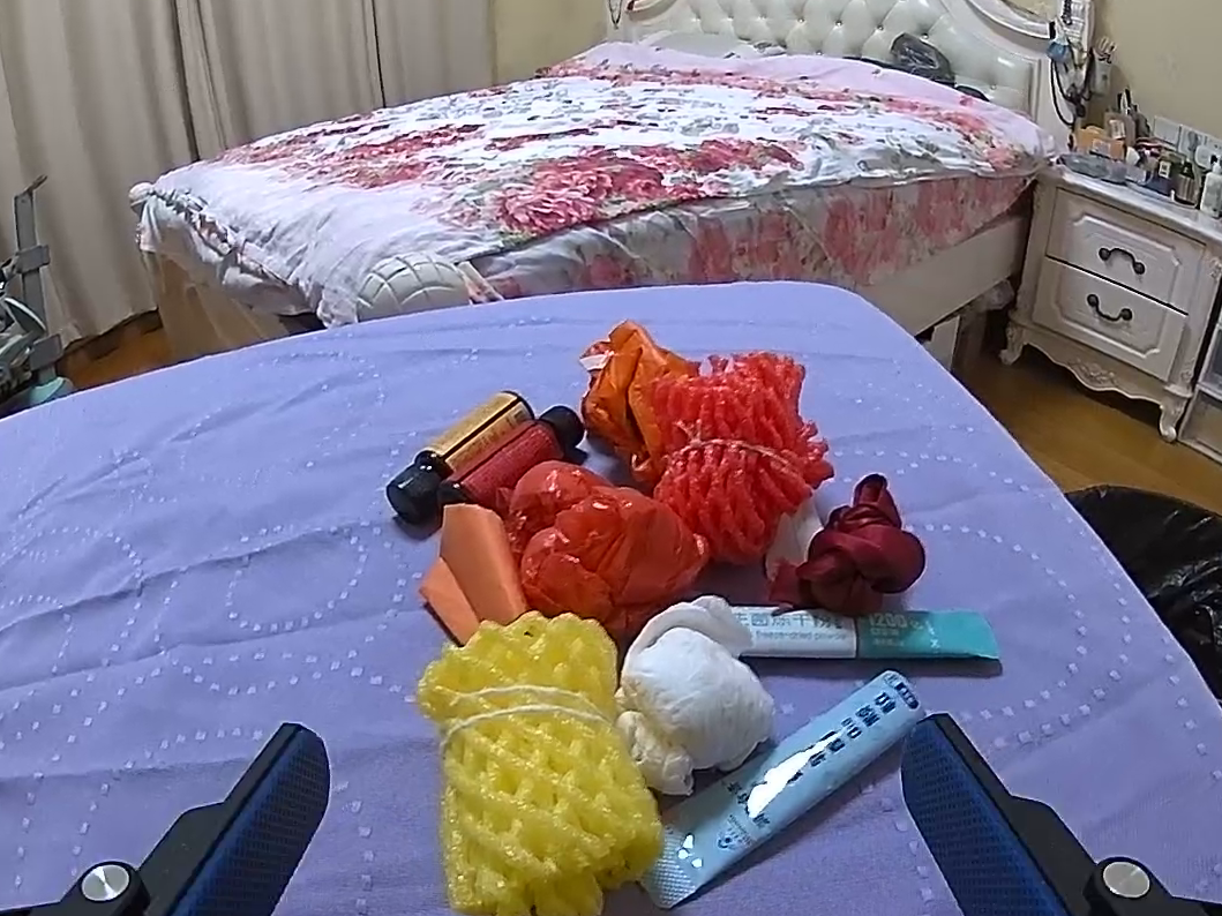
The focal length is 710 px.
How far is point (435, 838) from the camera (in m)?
0.168
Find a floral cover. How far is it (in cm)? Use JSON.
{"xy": [604, 162], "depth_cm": 73.4}
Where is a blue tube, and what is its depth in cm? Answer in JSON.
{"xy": [788, 787], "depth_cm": 16.6}
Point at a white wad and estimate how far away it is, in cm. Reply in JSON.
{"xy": [696, 700], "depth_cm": 16.2}
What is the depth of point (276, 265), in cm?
63.2
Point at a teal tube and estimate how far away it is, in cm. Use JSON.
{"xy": [869, 631], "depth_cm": 20.2}
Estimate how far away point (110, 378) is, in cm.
202.1
